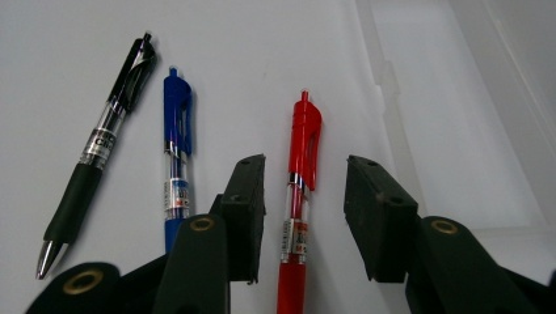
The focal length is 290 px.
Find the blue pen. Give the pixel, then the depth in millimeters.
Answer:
(176, 164), 146 millimeters

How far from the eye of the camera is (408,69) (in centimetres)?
18.1

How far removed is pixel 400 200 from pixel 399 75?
132 mm

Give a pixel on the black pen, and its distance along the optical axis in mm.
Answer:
[99, 151], 149 mm

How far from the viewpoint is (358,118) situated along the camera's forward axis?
0.546 ft

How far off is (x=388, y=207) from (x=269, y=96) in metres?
0.119

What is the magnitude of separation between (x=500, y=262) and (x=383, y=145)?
0.253ft

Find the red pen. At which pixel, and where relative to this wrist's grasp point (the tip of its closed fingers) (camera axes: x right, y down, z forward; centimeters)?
(300, 215), offset (0.2, 2.1, 2.2)

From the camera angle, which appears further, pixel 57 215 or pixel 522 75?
pixel 522 75

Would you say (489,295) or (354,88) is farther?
(354,88)

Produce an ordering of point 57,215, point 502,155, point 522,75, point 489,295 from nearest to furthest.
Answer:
point 489,295 < point 57,215 < point 502,155 < point 522,75

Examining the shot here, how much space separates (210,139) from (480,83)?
16.9 cm

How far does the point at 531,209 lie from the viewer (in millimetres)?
144

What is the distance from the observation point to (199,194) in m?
0.149

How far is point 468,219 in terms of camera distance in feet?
0.466

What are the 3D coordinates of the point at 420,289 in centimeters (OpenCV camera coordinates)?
(3.3, 3.1, 6.6)

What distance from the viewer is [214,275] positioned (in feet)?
0.173

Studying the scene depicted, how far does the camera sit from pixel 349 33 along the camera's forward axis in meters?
0.194

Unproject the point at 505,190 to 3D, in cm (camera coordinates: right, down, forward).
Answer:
(11.9, 1.8, 14.8)

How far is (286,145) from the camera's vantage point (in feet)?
0.523
